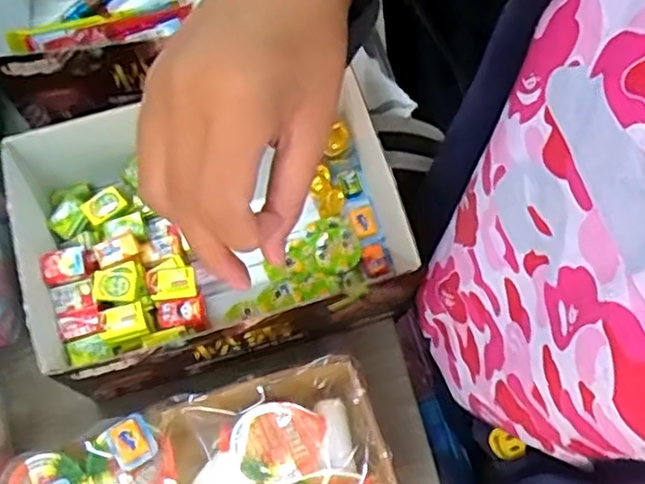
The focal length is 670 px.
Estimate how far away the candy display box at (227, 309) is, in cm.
41.1
